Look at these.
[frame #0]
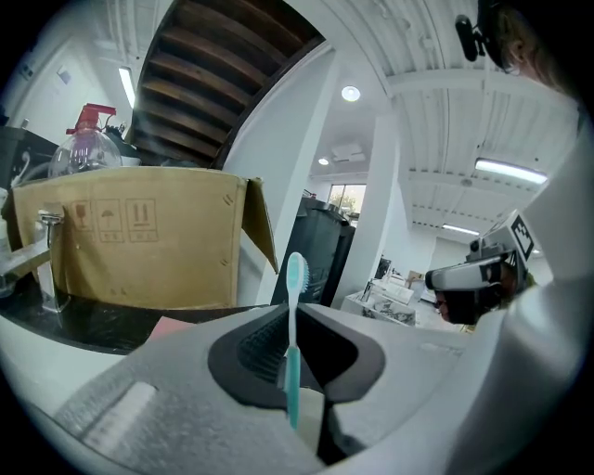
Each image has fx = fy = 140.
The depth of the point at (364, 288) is 105.8 cm.
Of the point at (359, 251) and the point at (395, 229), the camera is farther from the point at (395, 229).
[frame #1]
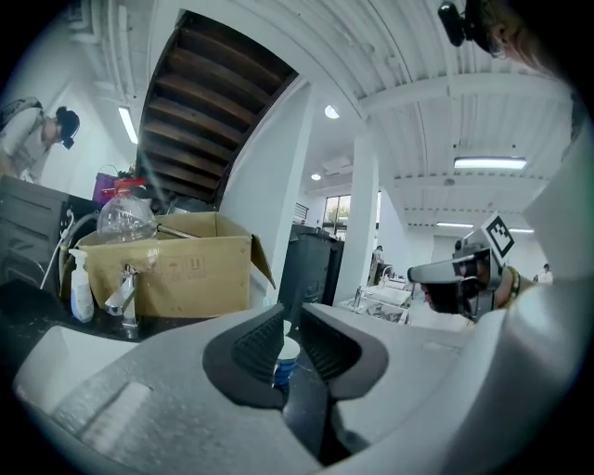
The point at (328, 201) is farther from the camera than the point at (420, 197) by 397.5 cm.
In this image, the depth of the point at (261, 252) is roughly 47.7 cm.
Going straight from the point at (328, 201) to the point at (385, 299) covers 595.9 cm.
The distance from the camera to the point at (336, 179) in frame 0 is 621.7 cm.
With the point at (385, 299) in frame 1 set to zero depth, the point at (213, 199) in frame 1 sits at 79.3 cm.
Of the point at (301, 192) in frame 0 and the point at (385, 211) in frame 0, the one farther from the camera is the point at (385, 211) in frame 0.
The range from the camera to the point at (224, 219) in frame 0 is 22.8 cm.
